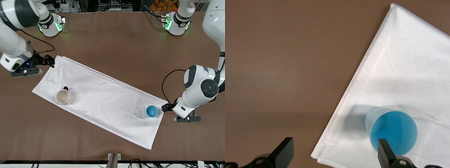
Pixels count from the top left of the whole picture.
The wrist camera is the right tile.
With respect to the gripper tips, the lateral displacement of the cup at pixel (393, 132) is 10.6 cm to the right.
